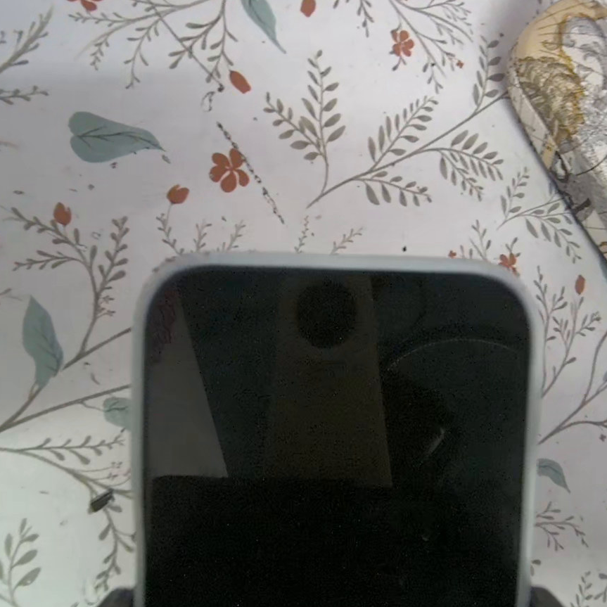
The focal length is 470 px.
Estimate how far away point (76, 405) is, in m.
0.163
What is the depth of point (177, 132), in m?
0.181
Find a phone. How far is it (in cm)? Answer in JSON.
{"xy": [336, 397], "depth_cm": 8.0}
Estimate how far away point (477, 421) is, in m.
0.080
